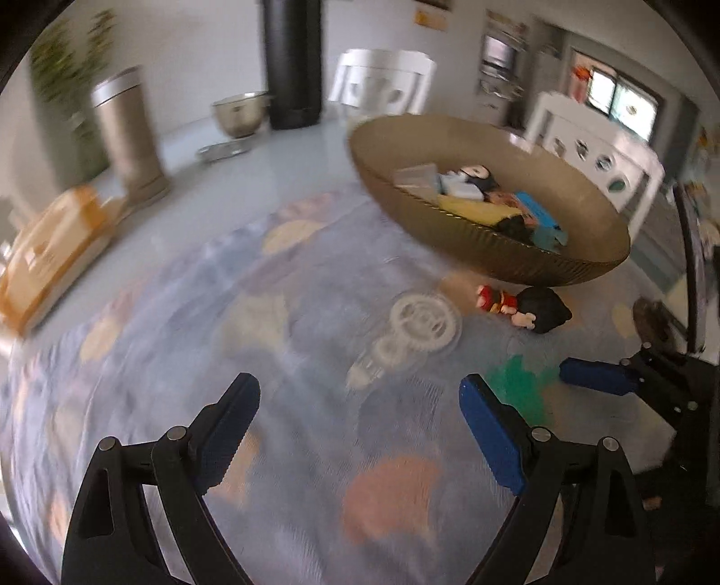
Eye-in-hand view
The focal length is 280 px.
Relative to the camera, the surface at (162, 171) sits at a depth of 0.28 metres.
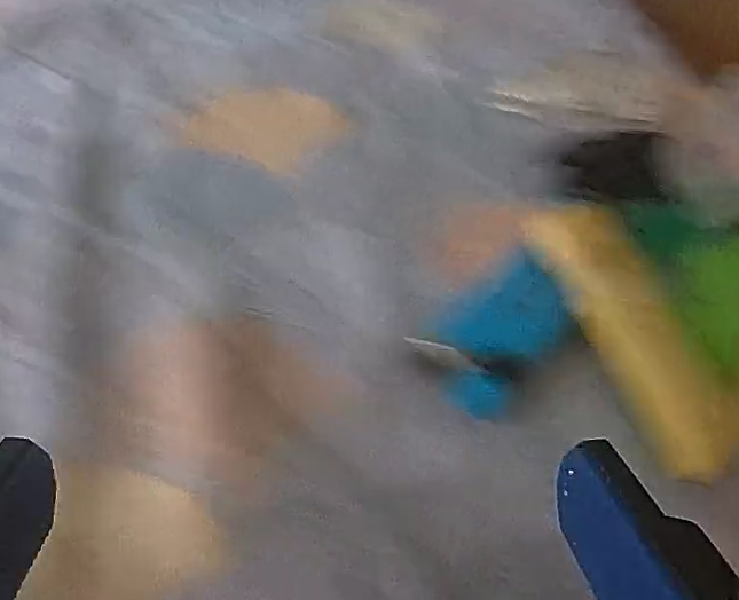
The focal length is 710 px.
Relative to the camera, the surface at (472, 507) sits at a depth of 0.15 metres.
